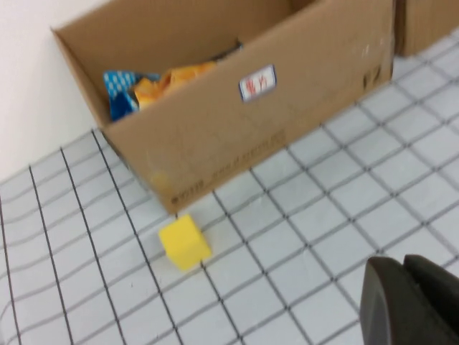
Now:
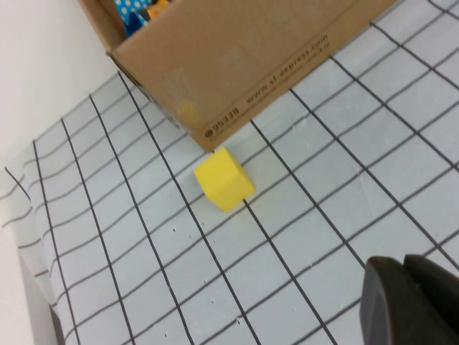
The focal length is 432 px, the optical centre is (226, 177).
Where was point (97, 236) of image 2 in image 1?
[55, 284]
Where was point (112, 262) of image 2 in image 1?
[67, 311]
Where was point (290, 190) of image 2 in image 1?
[242, 258]
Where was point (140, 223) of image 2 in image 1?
[99, 276]
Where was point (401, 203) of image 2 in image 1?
[335, 279]
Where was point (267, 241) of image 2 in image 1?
[218, 301]
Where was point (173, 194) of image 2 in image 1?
[135, 251]
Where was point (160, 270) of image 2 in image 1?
[115, 322]
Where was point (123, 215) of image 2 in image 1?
[83, 266]
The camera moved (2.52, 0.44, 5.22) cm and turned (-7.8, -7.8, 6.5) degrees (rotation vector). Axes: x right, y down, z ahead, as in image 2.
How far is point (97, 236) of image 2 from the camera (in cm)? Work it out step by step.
Same point in image 1: (55, 284)
Lens distortion: small
Corrected for the turn = (55, 284) rotated by (7.8, 7.8, -6.5) degrees = (132, 234)
Shift in x = 132 - 97 = 35 px
Pixels from centre = 132 - 226 = -94 px
Depth = (focal length * move right - pixels from centre * move ahead) / shift = (432 * 2.52 - (-94) * 5.22) / 35 = (1088.64 - (-490.68)) / 35 = 1579.32 / 35 = 45.1 cm
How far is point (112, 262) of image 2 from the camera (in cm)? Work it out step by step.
Same point in image 1: (67, 311)
Lens distortion: small
Corrected for the turn = (67, 311) rotated by (7.8, 7.8, -6.5) degrees = (147, 258)
Shift in x = 147 - 112 = 35 px
Pixels from centre = 147 - 226 = -79 px
Depth = (focal length * move right - pixels from centre * move ahead) / shift = (432 * 2.52 - (-79) * 5.22) / 35 = (1088.64 - (-412.38)) / 35 = 1501.02 / 35 = 42.9 cm
